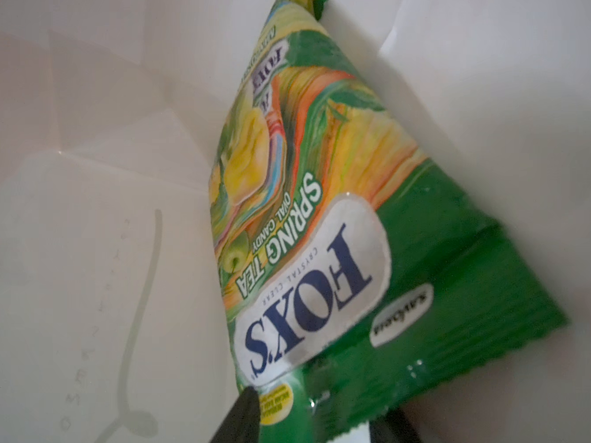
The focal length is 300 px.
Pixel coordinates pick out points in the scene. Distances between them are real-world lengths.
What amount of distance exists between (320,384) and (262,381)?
0.089 feet

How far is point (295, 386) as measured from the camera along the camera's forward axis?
3.82 inches

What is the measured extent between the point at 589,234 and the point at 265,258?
0.314ft

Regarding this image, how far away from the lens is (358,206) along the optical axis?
0.085m

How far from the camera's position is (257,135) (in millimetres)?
136

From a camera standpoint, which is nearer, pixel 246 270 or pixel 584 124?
pixel 584 124

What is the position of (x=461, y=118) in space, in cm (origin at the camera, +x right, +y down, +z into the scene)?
(5.0, -2.9, 8.7)

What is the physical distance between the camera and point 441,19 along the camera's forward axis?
9.1 centimetres

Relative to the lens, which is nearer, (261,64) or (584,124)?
(584,124)

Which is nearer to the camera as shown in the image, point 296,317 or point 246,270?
point 296,317

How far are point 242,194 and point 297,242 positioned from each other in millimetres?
51

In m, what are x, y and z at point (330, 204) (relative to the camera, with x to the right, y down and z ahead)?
(0.011, -0.005, 0.093)

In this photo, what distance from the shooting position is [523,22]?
0.073 m

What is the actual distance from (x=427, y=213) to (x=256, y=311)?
0.073m

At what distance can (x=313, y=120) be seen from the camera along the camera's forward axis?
0.338 feet

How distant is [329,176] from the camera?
95mm

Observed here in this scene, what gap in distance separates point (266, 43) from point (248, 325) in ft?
0.378

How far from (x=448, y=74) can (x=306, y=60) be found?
0.168 ft

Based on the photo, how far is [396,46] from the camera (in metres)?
0.109

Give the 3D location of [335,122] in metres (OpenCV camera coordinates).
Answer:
(0.013, -0.029, 0.095)

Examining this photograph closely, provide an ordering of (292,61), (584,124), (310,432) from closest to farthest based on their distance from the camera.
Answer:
(584,124) < (310,432) < (292,61)

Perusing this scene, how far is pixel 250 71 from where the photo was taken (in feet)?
0.486

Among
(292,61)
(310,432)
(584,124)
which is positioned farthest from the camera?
(292,61)
